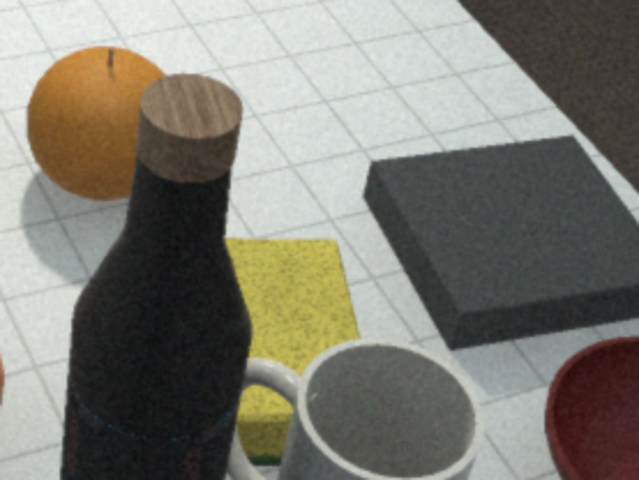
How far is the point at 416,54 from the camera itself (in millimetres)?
869

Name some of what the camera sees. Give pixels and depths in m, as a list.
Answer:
- bottle [158,365]: 0.470 m

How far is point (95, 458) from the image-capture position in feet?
1.655

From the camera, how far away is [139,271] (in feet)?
1.507

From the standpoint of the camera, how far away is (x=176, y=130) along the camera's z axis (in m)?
0.423

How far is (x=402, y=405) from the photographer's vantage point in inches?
22.22

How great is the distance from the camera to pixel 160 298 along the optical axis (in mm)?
461
